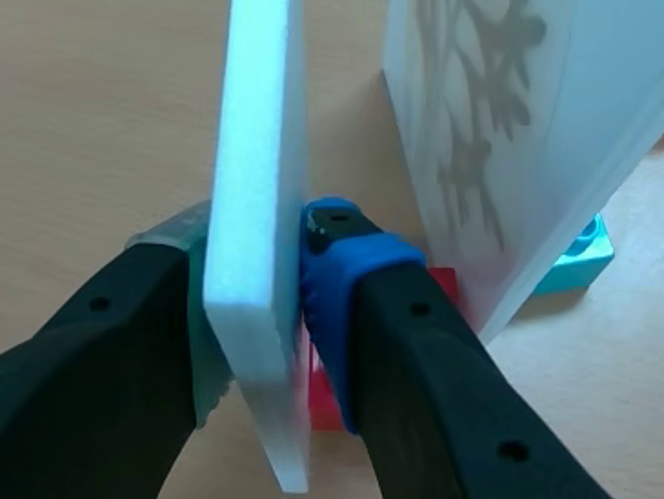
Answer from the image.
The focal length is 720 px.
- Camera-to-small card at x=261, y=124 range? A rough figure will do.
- approx. 0.09 meters
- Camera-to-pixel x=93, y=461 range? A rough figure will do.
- approx. 0.08 meters
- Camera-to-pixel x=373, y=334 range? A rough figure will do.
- approx. 0.09 meters
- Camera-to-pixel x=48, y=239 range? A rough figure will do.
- approx. 0.20 meters
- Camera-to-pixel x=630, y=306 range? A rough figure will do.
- approx. 0.18 meters
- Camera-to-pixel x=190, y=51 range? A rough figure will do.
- approx. 0.22 meters
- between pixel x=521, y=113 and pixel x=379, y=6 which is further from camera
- pixel x=379, y=6
